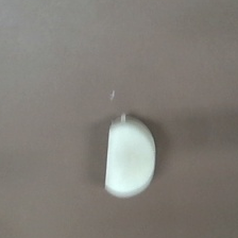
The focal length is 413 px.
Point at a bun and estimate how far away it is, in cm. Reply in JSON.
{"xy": [130, 157], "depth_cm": 34.9}
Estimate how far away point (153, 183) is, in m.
0.389
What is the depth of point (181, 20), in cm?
34.5
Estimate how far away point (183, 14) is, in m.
0.343
